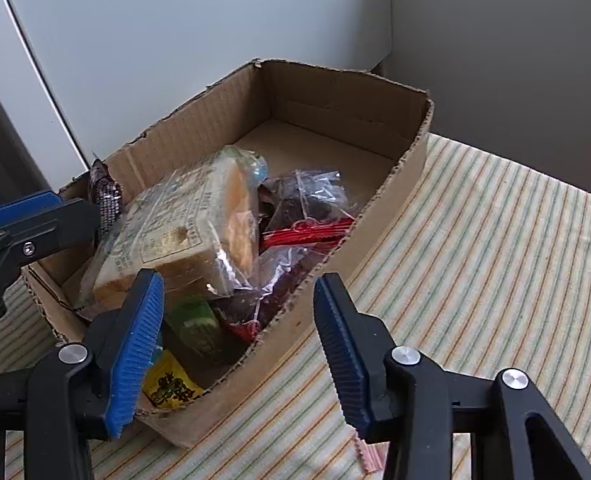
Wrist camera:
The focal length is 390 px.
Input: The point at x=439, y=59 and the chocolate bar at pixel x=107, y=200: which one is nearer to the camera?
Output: Out of the point at x=439, y=59 and the chocolate bar at pixel x=107, y=200, closest to the camera is the chocolate bar at pixel x=107, y=200.
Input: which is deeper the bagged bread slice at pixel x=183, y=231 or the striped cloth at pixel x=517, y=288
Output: For the bagged bread slice at pixel x=183, y=231 versus the striped cloth at pixel x=517, y=288, the deeper object is the striped cloth.
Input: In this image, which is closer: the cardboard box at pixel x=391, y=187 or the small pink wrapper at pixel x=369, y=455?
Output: Of the cardboard box at pixel x=391, y=187 and the small pink wrapper at pixel x=369, y=455, the shallower in depth is the small pink wrapper.
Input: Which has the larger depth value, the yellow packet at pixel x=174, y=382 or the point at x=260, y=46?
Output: Of the two, the yellow packet at pixel x=174, y=382 and the point at x=260, y=46, the farther is the point at x=260, y=46.
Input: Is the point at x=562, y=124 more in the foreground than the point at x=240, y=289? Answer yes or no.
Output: no
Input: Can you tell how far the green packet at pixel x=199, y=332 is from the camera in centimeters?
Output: The green packet at pixel x=199, y=332 lies at roughly 18.4 centimetres from the camera.
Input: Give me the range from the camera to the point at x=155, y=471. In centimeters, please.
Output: The distance between the lens and the point at x=155, y=471 is 16.5 centimetres.
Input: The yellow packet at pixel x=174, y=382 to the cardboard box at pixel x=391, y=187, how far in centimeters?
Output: distance from the yellow packet at pixel x=174, y=382 to the cardboard box at pixel x=391, y=187 is roughly 15.0 centimetres
